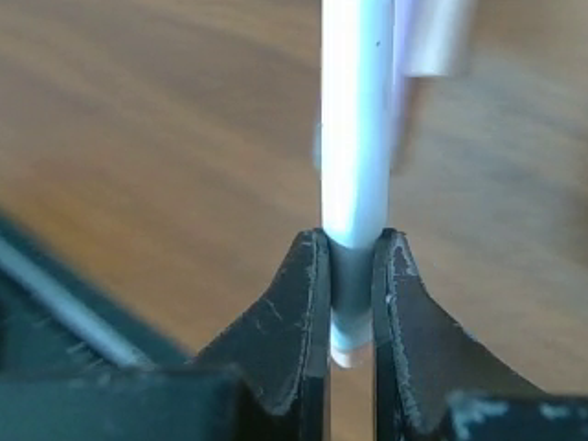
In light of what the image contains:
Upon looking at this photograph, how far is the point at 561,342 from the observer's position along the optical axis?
0.215 meters

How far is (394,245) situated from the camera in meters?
0.131

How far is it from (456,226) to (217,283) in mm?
111

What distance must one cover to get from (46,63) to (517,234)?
0.761 feet

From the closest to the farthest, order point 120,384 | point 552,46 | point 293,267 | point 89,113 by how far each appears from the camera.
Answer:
point 120,384 → point 293,267 → point 552,46 → point 89,113

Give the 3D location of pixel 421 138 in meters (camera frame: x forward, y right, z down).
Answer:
(0.229, 0.041, -0.026)

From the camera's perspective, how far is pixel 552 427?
0.033m

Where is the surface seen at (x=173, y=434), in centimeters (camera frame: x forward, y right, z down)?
(3.5, -0.5, 1.0)

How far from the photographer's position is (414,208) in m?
0.236

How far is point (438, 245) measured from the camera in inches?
9.20

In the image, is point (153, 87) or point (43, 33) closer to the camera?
point (153, 87)

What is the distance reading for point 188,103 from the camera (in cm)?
28.8

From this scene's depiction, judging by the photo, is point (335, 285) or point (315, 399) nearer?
point (315, 399)

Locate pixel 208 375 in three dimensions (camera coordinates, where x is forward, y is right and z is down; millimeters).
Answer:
(38, -4, 8)

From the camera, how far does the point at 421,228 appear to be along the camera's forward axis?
9.28 inches

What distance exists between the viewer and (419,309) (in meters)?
0.101

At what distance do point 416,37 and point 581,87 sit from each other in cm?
5.1

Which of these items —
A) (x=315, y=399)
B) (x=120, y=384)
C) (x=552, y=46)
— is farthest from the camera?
(x=552, y=46)

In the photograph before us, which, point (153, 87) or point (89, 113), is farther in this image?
point (89, 113)

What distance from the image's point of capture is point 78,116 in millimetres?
332

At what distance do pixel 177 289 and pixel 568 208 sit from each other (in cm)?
17.2

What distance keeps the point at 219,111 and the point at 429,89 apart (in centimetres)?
9.0
